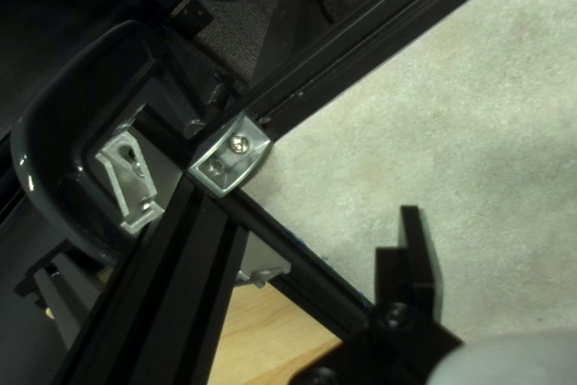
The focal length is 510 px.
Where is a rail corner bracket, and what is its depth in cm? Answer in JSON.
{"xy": [232, 155], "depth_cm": 22.7}
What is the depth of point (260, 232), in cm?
24.0
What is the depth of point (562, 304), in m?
0.299
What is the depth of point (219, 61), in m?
1.153
